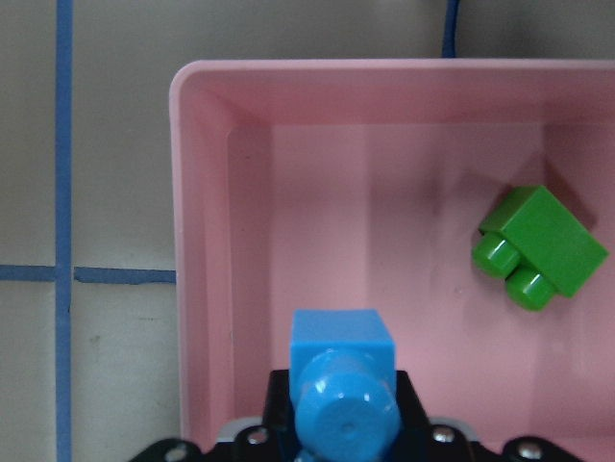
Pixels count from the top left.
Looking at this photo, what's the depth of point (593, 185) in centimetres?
30.8 cm
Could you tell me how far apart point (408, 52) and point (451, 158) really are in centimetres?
7.6 cm
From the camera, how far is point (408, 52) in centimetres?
29.7 cm
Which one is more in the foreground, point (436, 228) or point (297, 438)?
point (297, 438)
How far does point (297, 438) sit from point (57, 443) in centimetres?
26.5 cm
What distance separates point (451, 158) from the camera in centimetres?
30.2 cm
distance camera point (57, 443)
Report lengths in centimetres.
30.7 cm
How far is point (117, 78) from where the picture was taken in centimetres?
29.0 cm
